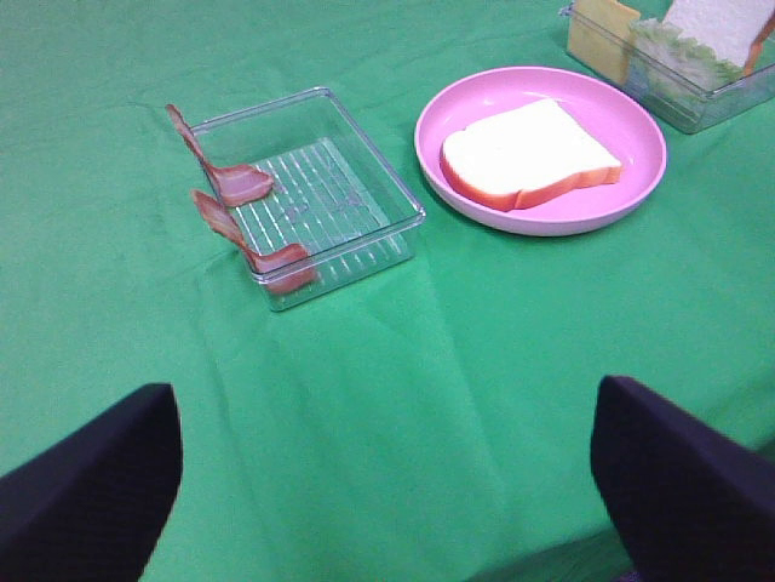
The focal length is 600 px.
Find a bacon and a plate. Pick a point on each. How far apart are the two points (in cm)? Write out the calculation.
Bacon: at (240, 184), depth ≈ 52.7 cm
Plate: at (620, 124), depth ≈ 54.6 cm
Gap across the image ≈ 34.6 cm
Depth gap = 54.6 - 52.7 = 1.9 cm
Straight-line distance = √(gap across the image² + depth gap²) = √(34.6² + 1.9²) = 34.7 cm
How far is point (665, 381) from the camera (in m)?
0.397
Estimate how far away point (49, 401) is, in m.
0.400
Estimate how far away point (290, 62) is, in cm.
66.4
